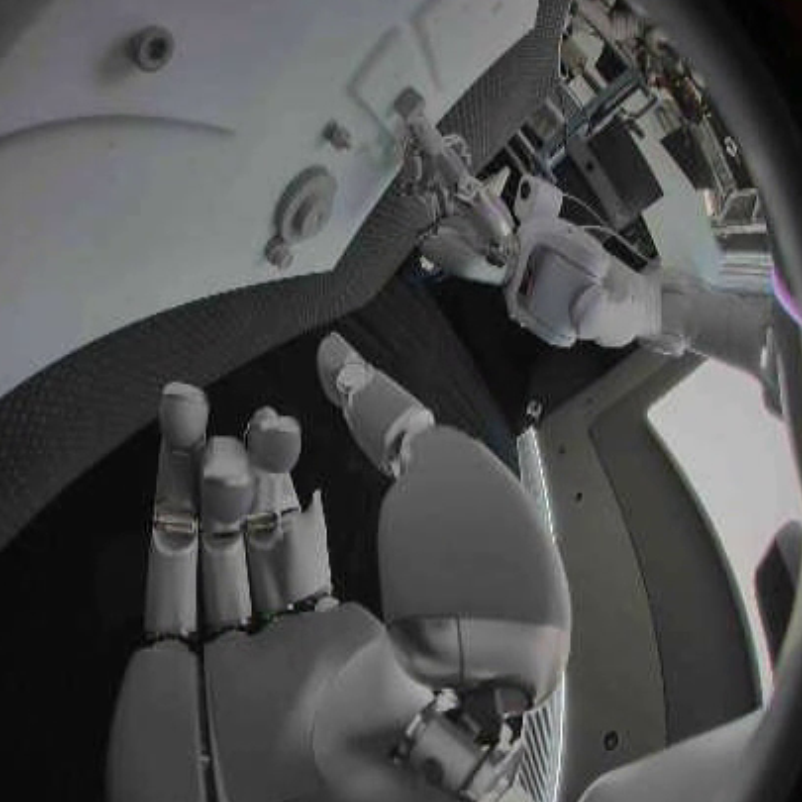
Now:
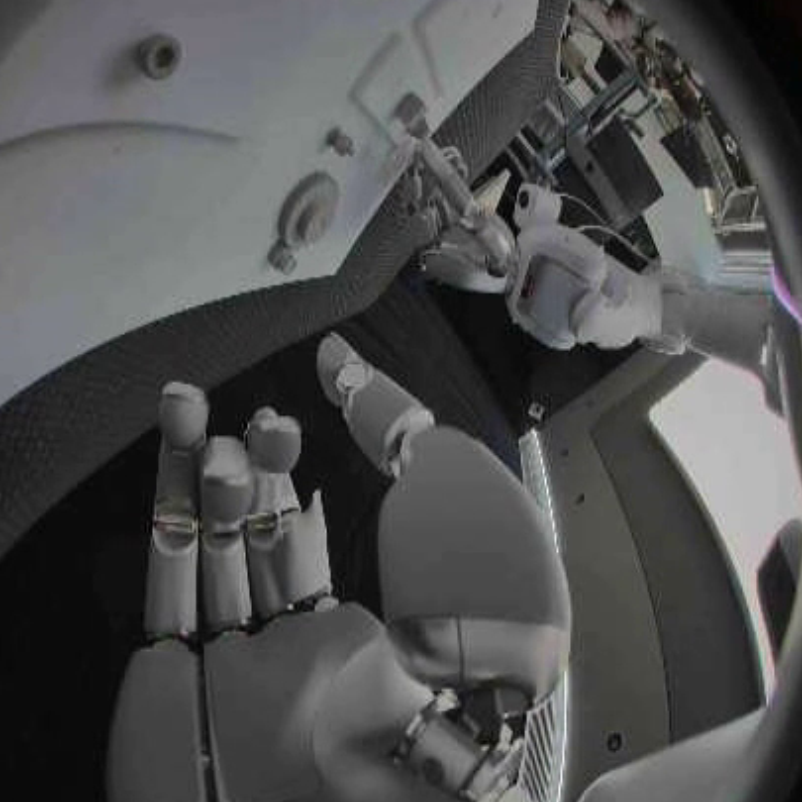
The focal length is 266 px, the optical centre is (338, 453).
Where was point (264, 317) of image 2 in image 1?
[261, 314]
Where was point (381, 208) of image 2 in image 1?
[379, 205]
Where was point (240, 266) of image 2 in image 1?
[236, 262]
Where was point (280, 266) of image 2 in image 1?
[276, 261]
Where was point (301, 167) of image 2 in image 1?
[298, 161]
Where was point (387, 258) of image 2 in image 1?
[385, 255]
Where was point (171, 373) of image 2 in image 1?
[168, 370]
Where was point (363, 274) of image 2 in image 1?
[361, 271]
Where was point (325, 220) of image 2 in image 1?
[323, 215]
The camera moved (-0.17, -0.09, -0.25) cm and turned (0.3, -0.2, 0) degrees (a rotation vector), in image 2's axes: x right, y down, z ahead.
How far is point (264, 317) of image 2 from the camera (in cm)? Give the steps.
Same point in image 1: (261, 314)
Lens distortion: too large to triangulate
Estimated depth ≈ 30.0 cm
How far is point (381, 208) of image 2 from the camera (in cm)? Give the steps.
Same point in image 1: (379, 205)
Lens distortion: too large to triangulate
Estimated depth ≈ 30.0 cm
